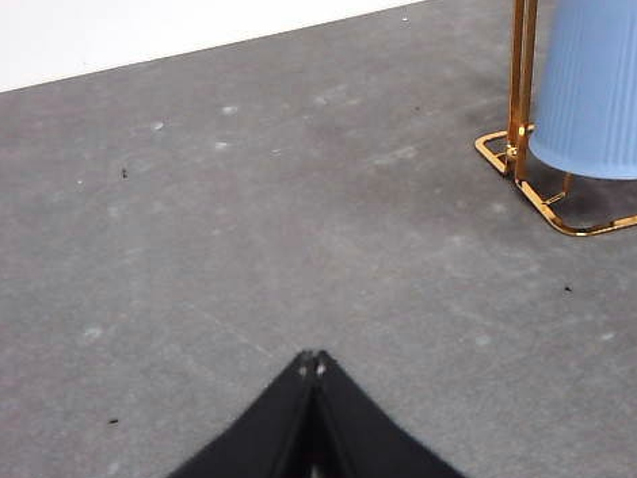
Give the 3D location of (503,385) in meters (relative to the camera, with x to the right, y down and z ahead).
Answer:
(0.078, 0.062, 0.259)

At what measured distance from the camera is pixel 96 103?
1.983ft

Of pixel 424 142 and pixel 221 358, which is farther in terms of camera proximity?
pixel 424 142

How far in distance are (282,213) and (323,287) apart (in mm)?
82

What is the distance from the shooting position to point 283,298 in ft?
1.062

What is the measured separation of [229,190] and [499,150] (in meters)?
0.187

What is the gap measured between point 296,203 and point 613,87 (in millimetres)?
195

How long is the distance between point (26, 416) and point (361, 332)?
0.521 feet

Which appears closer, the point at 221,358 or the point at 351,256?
the point at 221,358

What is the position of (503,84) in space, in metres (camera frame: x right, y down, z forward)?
(0.152, -0.127, 0.510)

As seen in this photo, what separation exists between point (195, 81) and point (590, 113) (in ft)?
1.393

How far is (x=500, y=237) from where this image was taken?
342 millimetres

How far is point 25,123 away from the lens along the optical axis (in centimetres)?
58.4

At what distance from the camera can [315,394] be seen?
0.357ft

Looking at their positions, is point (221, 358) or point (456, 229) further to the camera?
point (456, 229)

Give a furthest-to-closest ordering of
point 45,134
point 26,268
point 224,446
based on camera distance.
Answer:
point 45,134 → point 26,268 → point 224,446

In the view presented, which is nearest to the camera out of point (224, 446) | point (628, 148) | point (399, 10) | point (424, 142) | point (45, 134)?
point (224, 446)

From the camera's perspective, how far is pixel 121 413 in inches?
10.76

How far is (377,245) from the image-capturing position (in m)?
0.352

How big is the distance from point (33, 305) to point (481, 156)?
29.6 cm

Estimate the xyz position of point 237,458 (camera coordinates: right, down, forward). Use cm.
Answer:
(-1.1, 3.1, 8.6)

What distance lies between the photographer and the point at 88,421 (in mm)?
272

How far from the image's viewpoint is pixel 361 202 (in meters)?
0.391
